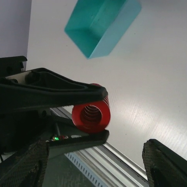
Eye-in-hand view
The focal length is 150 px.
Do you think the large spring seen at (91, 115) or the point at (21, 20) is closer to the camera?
The large spring seen at (91, 115) is nearer the lens.

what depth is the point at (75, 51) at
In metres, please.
Its depth is about 0.436 m.

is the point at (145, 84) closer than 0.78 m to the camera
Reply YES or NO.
YES.

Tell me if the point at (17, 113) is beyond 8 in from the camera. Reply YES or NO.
NO.

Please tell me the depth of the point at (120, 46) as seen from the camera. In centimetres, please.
Maybe 34.9 cm.

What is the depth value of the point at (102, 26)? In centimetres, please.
It's roughly 36.9 cm from the lens.

